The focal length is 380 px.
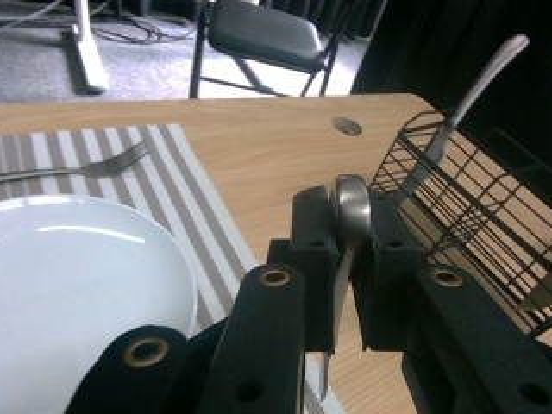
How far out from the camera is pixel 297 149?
49.5 centimetres

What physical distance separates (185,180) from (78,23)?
155.9 cm

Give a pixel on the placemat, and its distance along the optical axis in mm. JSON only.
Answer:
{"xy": [188, 195], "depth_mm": 389}

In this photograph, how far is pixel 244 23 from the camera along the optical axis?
1.19 m

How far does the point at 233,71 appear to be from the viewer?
184.0 centimetres

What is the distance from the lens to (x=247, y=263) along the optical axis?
348 millimetres

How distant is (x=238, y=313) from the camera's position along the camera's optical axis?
6.3cm

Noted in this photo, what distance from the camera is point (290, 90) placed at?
6.011 ft

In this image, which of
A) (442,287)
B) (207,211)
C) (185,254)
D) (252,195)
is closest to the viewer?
(442,287)

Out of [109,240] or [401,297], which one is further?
[109,240]

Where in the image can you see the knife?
(347,259)

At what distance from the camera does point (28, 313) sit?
0.890 feet

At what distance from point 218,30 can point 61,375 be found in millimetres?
1061

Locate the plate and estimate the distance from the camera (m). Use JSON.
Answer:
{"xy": [50, 285], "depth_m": 0.288}

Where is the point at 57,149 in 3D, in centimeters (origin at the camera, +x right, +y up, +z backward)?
(-21.8, 5.8, -39.1)

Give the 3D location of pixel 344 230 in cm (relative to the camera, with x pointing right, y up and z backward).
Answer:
(1.6, -0.5, -8.5)

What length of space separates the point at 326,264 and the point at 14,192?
0.35 meters

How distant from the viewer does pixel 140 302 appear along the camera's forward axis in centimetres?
29.4

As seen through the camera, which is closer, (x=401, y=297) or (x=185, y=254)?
(x=401, y=297)

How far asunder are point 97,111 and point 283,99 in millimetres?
261
